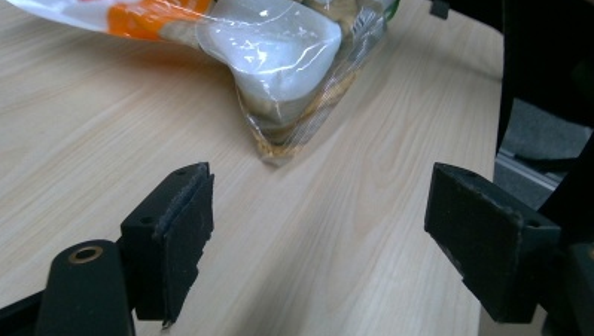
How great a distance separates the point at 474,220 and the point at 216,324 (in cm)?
10.7

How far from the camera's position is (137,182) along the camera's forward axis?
0.539 feet

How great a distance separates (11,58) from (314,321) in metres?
0.234

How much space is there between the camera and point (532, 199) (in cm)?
111.4

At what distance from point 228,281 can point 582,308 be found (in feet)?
0.403

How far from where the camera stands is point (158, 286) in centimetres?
6.7

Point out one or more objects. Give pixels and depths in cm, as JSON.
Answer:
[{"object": "bag", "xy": [274, 45], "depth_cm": 19.6}]

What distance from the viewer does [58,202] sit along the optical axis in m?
0.149

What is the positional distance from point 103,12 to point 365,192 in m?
0.190

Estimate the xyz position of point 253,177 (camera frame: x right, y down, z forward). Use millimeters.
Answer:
(-24, 5, 182)

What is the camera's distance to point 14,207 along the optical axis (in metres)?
0.143

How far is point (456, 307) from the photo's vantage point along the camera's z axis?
16.3 cm

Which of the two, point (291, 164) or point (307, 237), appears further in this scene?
point (291, 164)

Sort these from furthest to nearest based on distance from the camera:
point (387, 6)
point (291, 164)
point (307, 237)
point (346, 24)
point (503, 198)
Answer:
point (387, 6)
point (346, 24)
point (291, 164)
point (307, 237)
point (503, 198)

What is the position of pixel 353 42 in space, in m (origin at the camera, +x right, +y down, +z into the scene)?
(0.039, -0.087, 0.223)

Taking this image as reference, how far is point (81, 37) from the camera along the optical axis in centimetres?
21.9

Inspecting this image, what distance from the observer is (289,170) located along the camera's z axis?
191 mm

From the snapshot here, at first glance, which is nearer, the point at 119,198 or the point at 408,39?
the point at 119,198
